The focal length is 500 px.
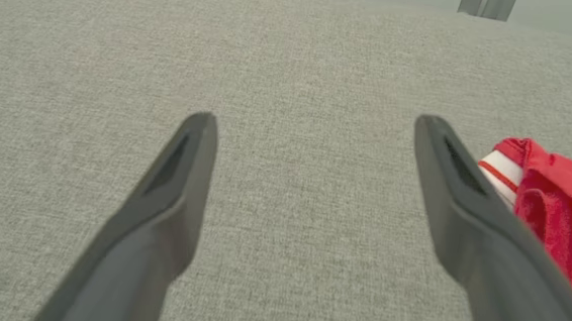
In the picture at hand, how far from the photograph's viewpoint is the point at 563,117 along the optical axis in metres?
0.30

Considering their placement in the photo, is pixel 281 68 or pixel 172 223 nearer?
pixel 172 223

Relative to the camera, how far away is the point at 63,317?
0.07 metres

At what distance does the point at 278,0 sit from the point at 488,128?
0.671 feet

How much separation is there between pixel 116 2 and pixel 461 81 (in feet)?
0.85

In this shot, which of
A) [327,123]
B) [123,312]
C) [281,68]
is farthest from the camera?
[281,68]

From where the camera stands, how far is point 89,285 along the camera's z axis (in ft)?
0.22

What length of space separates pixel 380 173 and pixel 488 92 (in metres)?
0.12

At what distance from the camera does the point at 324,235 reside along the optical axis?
223mm

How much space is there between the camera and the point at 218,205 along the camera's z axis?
0.750 ft

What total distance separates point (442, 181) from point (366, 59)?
0.26 m

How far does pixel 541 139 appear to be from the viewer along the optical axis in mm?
284

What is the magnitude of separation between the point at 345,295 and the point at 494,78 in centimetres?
20.9

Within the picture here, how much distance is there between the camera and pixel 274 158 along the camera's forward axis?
25.2 cm

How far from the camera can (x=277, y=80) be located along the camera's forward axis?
302 mm

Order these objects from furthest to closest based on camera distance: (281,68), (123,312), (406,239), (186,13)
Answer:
(186,13) → (281,68) → (406,239) → (123,312)

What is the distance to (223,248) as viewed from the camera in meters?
0.21

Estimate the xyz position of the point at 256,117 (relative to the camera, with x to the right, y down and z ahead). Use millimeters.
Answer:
(-17, -25, 274)

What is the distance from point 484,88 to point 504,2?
1.547 ft

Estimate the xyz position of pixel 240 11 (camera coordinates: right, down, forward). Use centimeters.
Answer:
(-3.5, -11.5, 36.8)

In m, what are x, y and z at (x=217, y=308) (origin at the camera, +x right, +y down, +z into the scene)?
(-0.026, 0.056, 0.197)

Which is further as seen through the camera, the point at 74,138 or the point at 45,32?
the point at 45,32

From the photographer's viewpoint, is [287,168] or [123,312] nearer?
[123,312]
